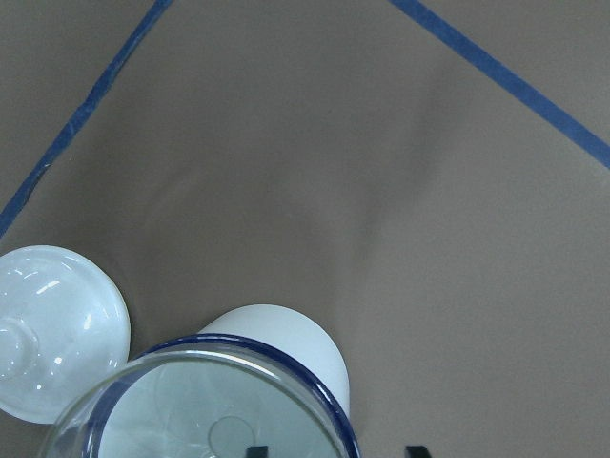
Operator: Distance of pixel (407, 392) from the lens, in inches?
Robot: Roughly 10.0 in.
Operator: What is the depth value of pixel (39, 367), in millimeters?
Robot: Roughly 251 mm.
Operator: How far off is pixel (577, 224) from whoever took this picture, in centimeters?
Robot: Roughly 24.2 cm.
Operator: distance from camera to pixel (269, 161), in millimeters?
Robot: Roughly 258 mm.
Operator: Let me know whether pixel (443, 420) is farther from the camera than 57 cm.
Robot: No.
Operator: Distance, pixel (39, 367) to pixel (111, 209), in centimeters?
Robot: Roughly 9.8 cm.
